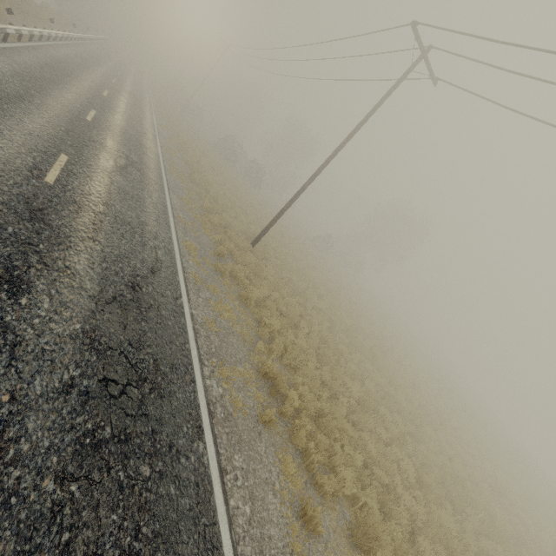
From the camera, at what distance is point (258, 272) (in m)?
13.1

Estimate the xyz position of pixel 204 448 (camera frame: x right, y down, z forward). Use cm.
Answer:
(-125, 290, 472)

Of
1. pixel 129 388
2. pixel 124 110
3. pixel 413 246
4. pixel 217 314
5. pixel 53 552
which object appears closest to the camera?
pixel 53 552

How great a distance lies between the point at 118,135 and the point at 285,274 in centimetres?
1100

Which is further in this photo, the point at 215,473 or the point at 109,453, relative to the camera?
the point at 215,473

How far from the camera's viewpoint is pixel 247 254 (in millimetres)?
13336

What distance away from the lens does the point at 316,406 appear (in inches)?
307

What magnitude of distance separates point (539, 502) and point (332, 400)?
70.9ft

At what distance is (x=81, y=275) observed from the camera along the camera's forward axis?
215 inches

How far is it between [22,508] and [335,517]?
560 cm

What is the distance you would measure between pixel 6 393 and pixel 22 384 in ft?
0.61

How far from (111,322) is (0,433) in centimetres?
230

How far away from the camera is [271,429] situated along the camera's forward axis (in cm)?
636

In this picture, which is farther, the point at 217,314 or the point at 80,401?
the point at 217,314

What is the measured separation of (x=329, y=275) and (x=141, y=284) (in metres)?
22.8

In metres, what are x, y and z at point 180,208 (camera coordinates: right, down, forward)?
(-4.53, -3.20, 12.88)

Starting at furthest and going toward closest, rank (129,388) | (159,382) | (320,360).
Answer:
(320,360), (159,382), (129,388)

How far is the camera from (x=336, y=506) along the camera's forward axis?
6117mm

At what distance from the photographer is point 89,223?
6.85m

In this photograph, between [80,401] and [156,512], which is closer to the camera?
[156,512]
